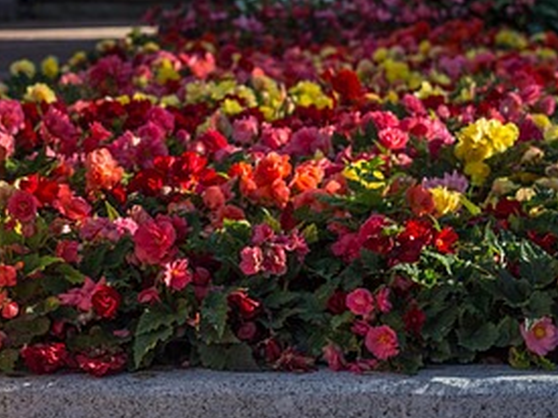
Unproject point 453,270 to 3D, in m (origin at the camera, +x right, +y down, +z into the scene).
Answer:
(0.39, 0.14, 4.85)

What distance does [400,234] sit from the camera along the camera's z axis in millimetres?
4934

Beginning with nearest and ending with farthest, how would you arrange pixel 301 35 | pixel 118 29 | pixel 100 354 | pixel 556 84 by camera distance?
pixel 100 354 < pixel 556 84 < pixel 301 35 < pixel 118 29

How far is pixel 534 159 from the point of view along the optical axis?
6.01 metres

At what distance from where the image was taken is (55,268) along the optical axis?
16.0 ft

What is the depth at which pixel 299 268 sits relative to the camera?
195 inches

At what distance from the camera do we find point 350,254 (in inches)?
194

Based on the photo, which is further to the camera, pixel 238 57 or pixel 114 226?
pixel 238 57

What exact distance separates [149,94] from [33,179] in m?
2.95

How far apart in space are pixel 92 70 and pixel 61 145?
2370mm

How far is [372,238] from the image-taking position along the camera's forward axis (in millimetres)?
4927

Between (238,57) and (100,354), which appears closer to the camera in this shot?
(100,354)

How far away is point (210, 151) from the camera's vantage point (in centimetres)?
627

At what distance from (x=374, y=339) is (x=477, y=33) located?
21.0ft

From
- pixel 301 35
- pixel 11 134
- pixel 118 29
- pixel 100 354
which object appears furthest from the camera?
pixel 118 29

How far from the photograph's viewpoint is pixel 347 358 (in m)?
4.71

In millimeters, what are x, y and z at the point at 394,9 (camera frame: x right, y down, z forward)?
(691, -1193, 12800)

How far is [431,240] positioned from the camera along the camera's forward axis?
16.3ft

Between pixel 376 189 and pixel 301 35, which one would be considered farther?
pixel 301 35

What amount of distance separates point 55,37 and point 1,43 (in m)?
0.94

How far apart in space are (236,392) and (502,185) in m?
1.33

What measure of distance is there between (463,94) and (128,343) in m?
3.24

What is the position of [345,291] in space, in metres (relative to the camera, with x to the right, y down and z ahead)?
(0.15, 0.18, 4.83)
